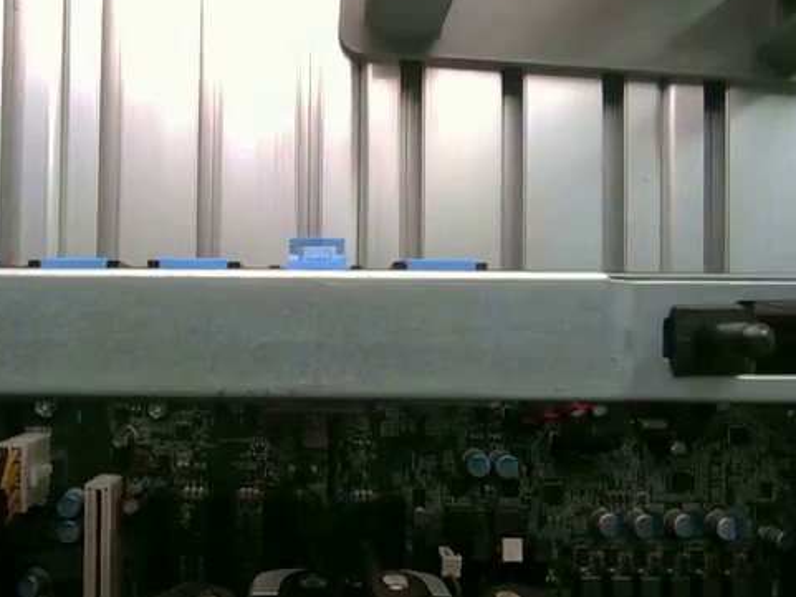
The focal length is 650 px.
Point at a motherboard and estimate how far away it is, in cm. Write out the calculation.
Pixel: (657, 515)
Edges: (29, 517), (794, 540)
Size in the image = √((794 - 29)² + (540 - 517)²) = 765 px
True size ≈ 27.1 cm
Depth = focal length × true size / size in the image = 650 × 27.1 / 765 = 23.0 cm
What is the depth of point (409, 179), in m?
0.25
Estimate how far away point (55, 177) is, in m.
0.26
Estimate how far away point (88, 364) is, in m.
0.09
